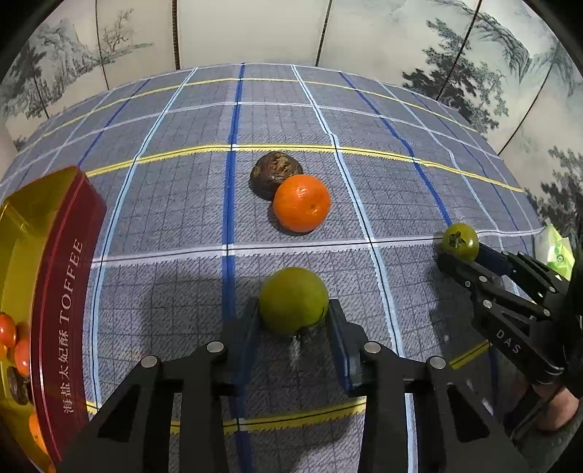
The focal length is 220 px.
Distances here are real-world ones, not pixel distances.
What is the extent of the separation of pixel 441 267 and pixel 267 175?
0.156m

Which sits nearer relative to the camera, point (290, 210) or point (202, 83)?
point (290, 210)

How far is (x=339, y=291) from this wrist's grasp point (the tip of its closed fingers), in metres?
0.032

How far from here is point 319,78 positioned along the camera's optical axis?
333mm

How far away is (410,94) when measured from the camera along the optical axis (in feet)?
1.318

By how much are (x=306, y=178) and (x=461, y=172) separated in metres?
0.274

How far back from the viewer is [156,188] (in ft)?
0.525

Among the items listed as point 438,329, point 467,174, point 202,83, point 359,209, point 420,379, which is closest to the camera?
point 420,379

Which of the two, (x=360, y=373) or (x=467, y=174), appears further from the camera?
(x=467, y=174)

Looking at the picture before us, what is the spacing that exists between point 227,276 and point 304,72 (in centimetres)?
42.6

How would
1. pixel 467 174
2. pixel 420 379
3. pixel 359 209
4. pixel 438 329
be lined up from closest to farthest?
pixel 420 379
pixel 438 329
pixel 359 209
pixel 467 174

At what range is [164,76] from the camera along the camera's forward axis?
0.304m

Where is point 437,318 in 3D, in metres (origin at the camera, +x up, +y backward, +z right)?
(-0.054, -0.137, 0.109)

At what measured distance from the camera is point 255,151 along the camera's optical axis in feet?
0.638

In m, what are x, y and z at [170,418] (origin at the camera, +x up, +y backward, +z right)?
(-0.060, -0.052, -0.043)

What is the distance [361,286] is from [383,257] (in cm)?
3.1

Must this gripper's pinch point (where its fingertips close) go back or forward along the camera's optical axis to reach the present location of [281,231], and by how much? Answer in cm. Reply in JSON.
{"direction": "forward", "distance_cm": 2.4}

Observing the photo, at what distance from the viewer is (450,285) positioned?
15.2cm

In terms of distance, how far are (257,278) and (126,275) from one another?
0.093 m

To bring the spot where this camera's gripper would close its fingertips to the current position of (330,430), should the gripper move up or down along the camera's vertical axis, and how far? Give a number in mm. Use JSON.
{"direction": "down", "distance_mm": 72}

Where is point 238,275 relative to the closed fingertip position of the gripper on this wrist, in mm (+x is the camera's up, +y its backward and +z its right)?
(16, -4, -33)

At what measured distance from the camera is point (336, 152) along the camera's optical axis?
0.686ft

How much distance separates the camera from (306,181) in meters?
0.136

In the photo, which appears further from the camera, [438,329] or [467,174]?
[467,174]

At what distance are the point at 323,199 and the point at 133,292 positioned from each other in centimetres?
13.9

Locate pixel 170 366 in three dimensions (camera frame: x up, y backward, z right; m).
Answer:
(-0.046, -0.066, -0.046)

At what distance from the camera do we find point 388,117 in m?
0.284
